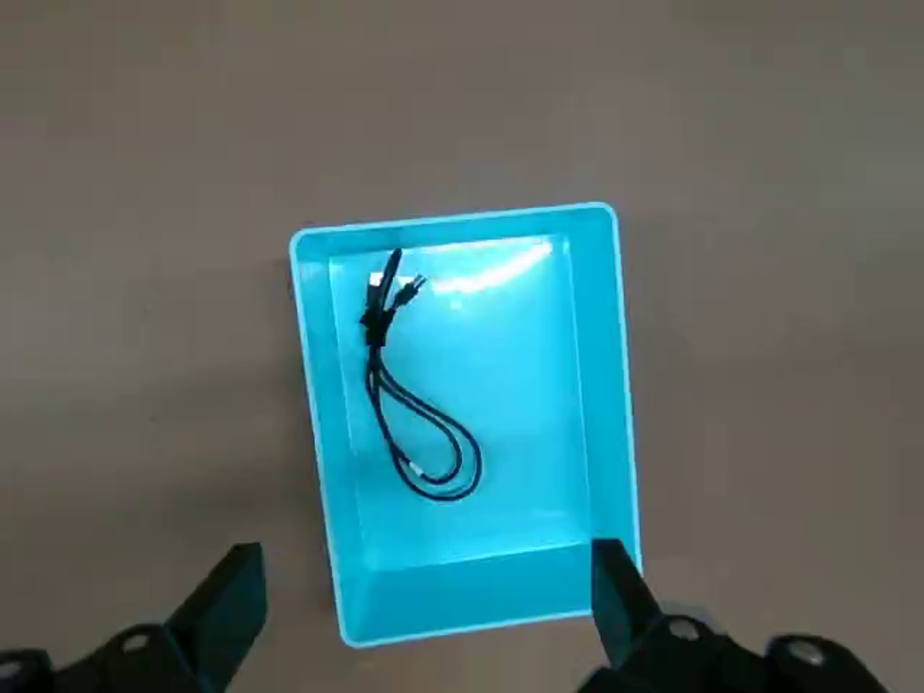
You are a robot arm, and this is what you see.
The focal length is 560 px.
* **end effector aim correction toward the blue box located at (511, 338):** Right: 0.051 meters, up: 0.022 meters.
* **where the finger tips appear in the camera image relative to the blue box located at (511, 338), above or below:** Below.
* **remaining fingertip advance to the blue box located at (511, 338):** 0.365 meters.
